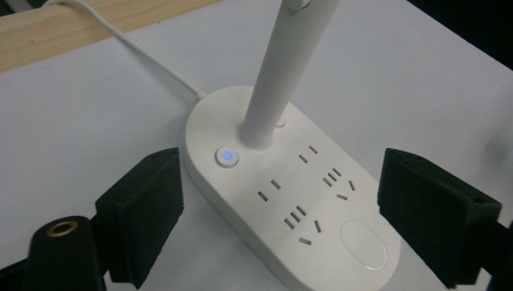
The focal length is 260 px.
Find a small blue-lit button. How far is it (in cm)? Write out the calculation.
Position in the image: (226, 154)
Endpoints: (217, 152), (237, 162)
Apparent size = √((237 - 217)² + (162 - 152)²) = 22 px
Actual size ≈ 1.5 cm
Distance from the camera = focal length × actual size / apparent size = 260 × 1.5 / 22 = 17.7 cm
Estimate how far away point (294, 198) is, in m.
0.178
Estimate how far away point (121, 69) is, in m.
0.235
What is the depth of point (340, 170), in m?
0.198
